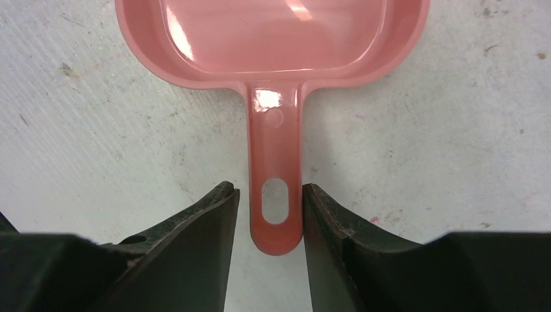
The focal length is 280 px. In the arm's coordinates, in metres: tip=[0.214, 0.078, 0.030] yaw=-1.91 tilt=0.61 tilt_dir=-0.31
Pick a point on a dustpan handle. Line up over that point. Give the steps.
Dustpan handle: pixel (276, 149)
Going straight down, the gripper lands at: (267, 190)
Error right in the image ≈ 0.005 m
Error up in the image ≈ 0.025 m
Image right, in the arm's axes = (cos(yaw), sin(yaw)) = (cos(-1.91), sin(-1.91)) = (-0.333, -0.943)
Image up, in the arm's axes = (-sin(yaw), cos(yaw)) = (0.943, -0.333)
Move = error right · image right + error up · image up = 0.005 · (-0.333, -0.943) + 0.025 · (0.943, -0.333) = (0.022, -0.013) m
Target = tip + move = (0.214, 0.078) + (0.022, -0.013) = (0.236, 0.065) m
Length of the move = √(0.022² + (-0.013)²) = 0.026 m
Lined up before moving (within 0.02 m)? 0.026 ≥ 0.02, so no
